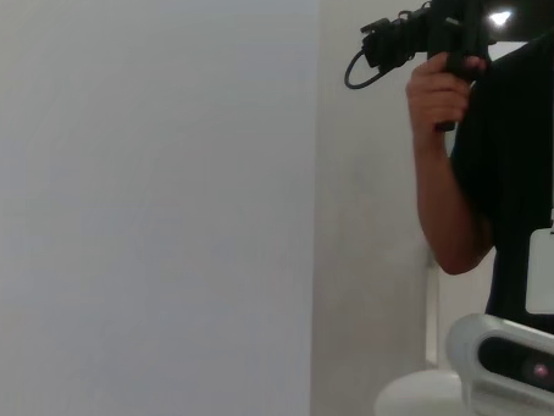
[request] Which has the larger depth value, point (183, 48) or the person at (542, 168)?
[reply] the person at (542, 168)
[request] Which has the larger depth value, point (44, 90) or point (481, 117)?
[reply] point (481, 117)
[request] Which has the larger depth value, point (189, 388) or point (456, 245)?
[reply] point (456, 245)
